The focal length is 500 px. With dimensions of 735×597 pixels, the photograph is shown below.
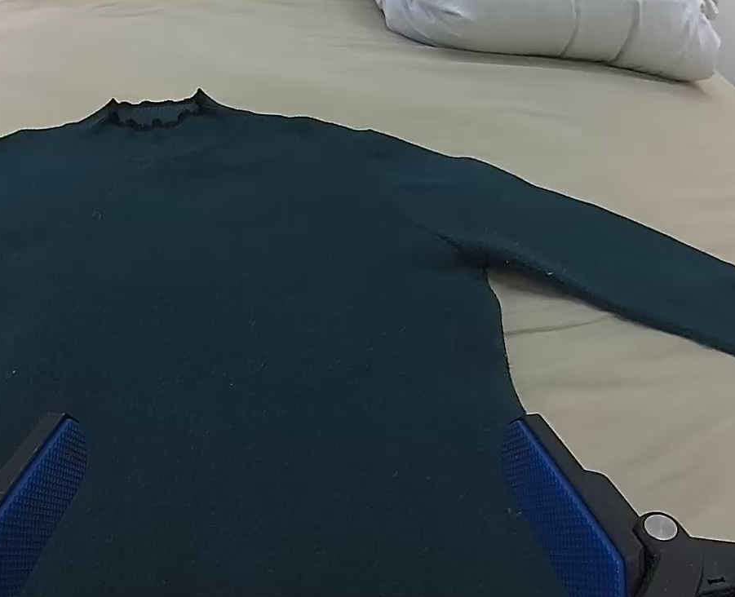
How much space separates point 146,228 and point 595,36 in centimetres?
66.7

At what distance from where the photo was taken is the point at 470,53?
24.96 inches

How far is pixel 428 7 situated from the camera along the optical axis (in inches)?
23.11

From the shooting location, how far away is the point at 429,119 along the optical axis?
0.496 meters

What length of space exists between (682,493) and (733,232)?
352mm

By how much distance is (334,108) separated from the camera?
0.486 m

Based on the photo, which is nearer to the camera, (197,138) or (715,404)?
(715,404)

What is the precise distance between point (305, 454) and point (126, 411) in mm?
99

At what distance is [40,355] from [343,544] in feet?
0.664

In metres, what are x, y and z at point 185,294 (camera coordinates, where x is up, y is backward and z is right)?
(0.002, -0.303, -0.113)

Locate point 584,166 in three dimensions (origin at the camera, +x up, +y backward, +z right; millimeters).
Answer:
(136, -492, 233)

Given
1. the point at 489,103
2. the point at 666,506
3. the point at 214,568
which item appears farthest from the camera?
the point at 489,103

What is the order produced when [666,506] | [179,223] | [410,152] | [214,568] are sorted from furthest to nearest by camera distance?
1. [410,152]
2. [179,223]
3. [666,506]
4. [214,568]

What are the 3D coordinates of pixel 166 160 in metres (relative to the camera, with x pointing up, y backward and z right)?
(0.114, -0.382, -0.163)

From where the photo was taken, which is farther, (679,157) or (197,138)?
(679,157)

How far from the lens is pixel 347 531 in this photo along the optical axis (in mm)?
222

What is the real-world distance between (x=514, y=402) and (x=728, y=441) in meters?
0.188

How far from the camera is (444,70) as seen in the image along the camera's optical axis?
0.588 metres

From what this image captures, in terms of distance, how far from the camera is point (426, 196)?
0.401 m

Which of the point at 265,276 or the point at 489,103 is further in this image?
the point at 489,103

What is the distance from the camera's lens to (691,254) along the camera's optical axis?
1.331 ft

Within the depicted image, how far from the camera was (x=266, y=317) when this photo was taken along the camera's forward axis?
0.302m

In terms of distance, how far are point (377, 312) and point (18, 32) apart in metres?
0.725
